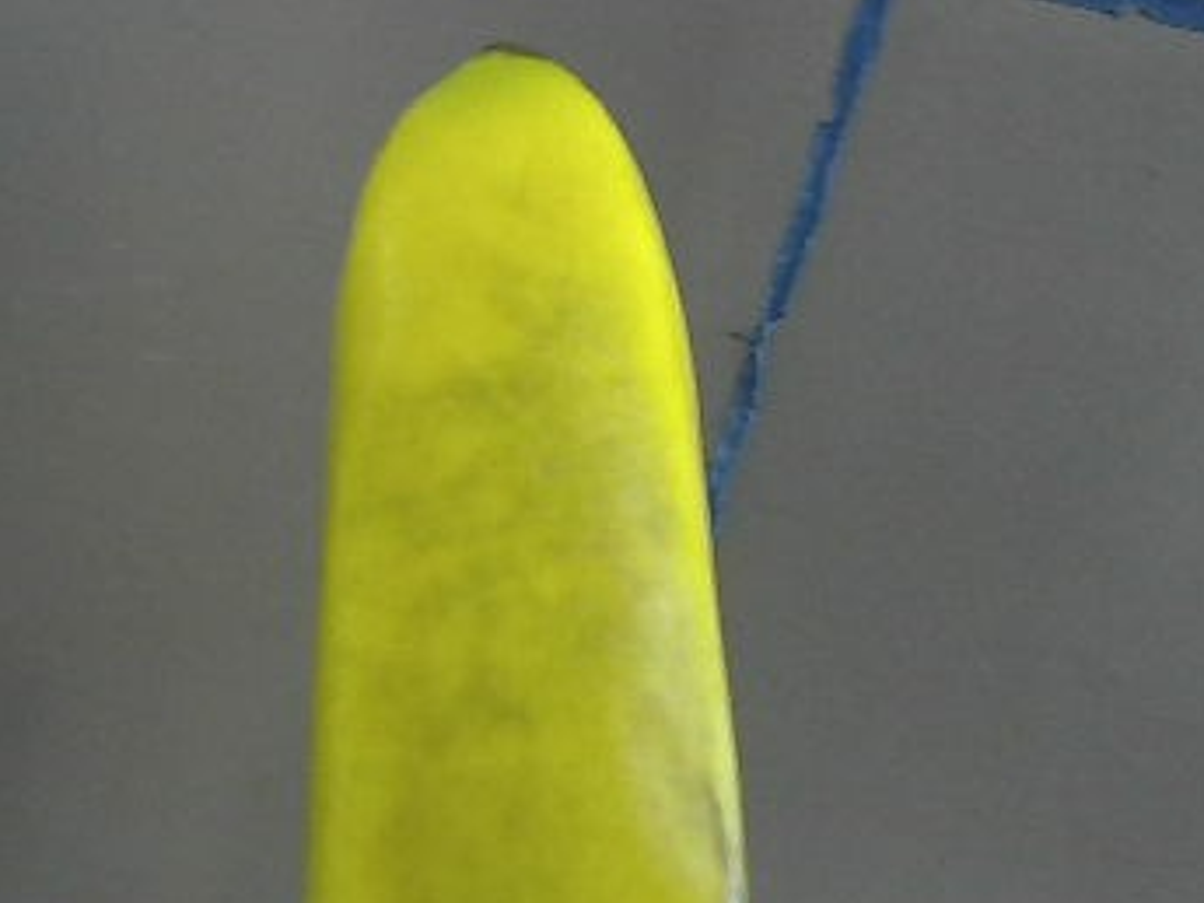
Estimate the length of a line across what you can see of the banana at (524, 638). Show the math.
Real span ≈ 3.2 cm
Edges: (320, 638), (719, 638)
Apparent span = 719 - 320 = 399 px
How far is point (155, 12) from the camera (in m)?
0.53
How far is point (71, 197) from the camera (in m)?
0.54
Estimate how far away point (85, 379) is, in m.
0.53
